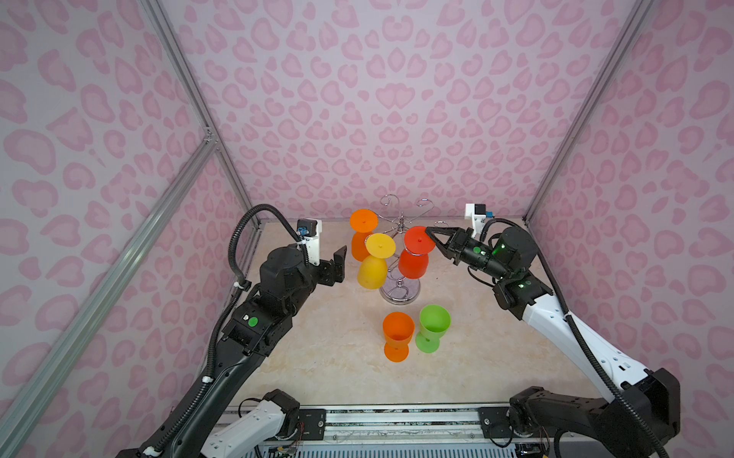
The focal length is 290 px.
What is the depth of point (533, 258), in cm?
54.4
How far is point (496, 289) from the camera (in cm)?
59.3
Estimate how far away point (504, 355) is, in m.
0.874
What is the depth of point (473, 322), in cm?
93.5
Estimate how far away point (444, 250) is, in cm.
64.1
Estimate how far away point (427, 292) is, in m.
1.006
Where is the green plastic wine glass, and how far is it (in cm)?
(435, 319), 82.4 cm
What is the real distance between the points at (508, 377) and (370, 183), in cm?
80.3
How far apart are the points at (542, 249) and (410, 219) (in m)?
0.715
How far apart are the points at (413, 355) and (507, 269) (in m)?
0.441
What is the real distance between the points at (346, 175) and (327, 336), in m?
0.590
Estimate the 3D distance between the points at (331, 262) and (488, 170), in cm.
79.1
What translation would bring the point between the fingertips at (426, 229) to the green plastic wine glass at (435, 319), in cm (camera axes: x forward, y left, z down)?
13.8, -4.8, 25.2
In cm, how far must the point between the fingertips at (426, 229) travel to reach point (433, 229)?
1.7
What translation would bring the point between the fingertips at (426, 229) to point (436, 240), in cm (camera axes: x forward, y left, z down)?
-2.4, -1.9, 2.5
